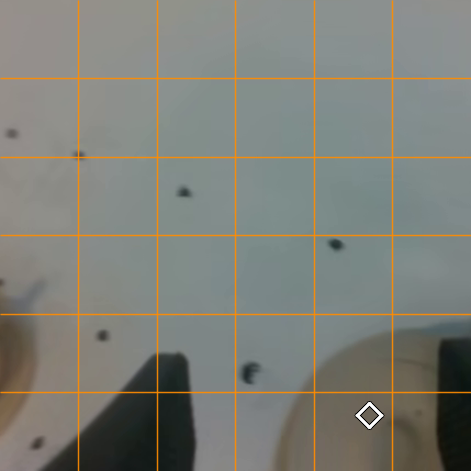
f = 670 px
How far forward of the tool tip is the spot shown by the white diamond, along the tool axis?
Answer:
72 millimetres
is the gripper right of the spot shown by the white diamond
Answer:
Nope
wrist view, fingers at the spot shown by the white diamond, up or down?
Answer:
Down
